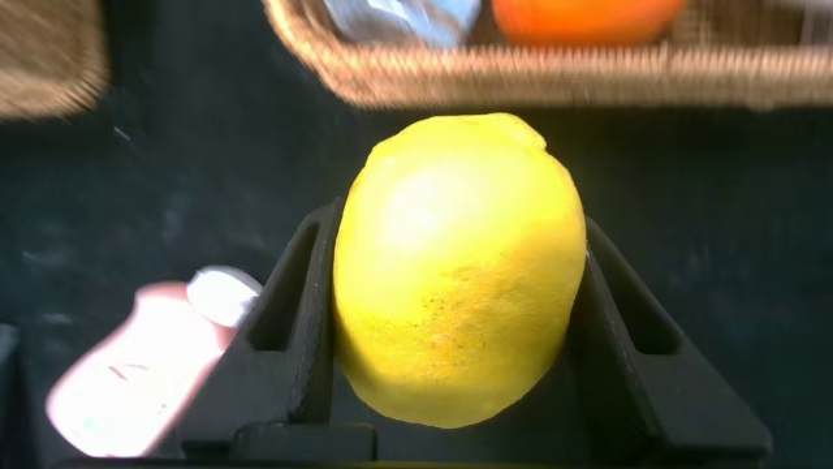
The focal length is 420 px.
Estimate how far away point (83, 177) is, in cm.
21.2
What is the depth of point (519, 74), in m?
0.14
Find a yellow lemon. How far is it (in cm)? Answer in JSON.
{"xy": [461, 240], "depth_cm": 8.5}
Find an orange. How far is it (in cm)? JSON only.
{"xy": [536, 21], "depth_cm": 14.7}
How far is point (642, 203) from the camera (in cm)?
21.0
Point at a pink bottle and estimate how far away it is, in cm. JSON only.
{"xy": [120, 397], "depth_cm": 20.3}
